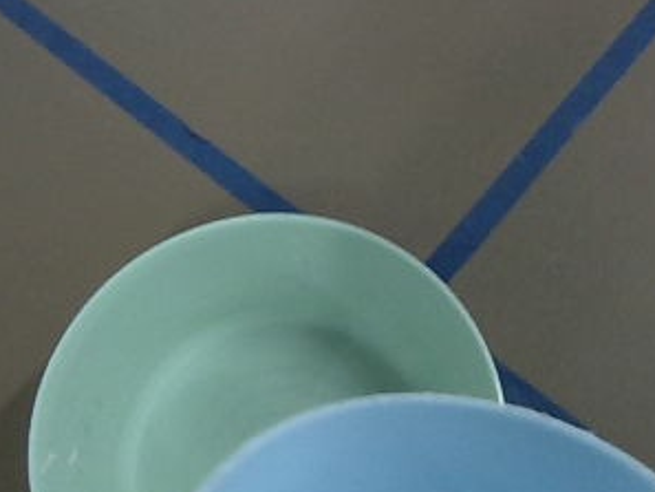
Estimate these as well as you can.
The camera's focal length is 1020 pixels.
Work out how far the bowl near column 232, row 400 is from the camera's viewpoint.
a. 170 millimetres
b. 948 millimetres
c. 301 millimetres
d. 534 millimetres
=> c
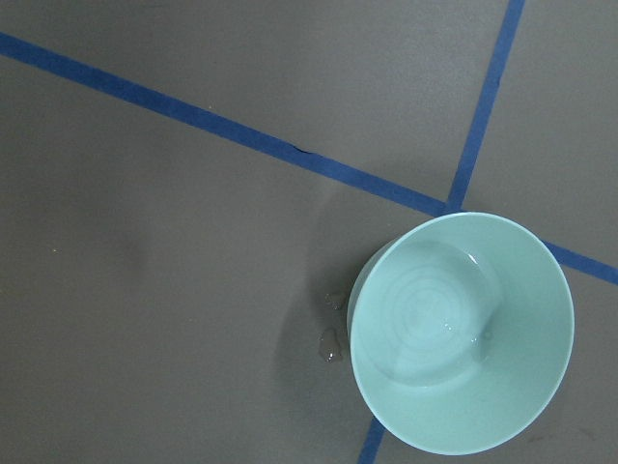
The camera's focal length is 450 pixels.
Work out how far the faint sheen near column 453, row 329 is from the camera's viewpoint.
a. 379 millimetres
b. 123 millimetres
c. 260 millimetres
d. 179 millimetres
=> c
